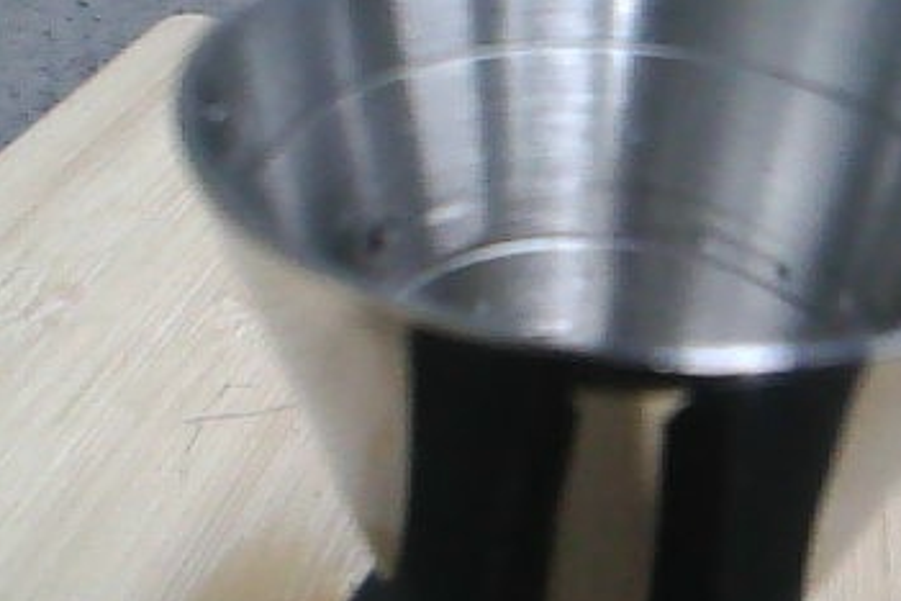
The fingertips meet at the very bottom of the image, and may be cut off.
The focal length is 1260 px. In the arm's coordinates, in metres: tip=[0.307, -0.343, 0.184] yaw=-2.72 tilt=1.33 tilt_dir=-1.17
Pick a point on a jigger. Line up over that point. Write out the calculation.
Jigger: pixel (637, 227)
Where the gripper would land: (569, 593)
Gap right in the picture ≈ -0.002 m
Gap up in the picture ≈ -0.006 m (as if seen from straight overhead; perspective puts the point's pixel above the landing spot)
Picture right, in the arm's axes = (cos(yaw), sin(yaw)) = (cos(-2.72), sin(-2.72)) = (-0.912, -0.409)
Picture up, in the arm's axes = (-sin(yaw), cos(yaw)) = (0.409, -0.912)
Move = gap right × picture right + gap up × picture up = -0.002 × (-0.912, -0.409) + (-0.006) × (0.409, -0.912) = (-0.001, 0.006) m
Goal = tip + move = (0.307, -0.343) + (-0.001, 0.006) = (0.306, -0.337) m
Length of the move = √((-0.001)² + 0.006²) = 0.006 m
Lined up before moving (within 0.02 m)? 0.006 < 0.02, so yes
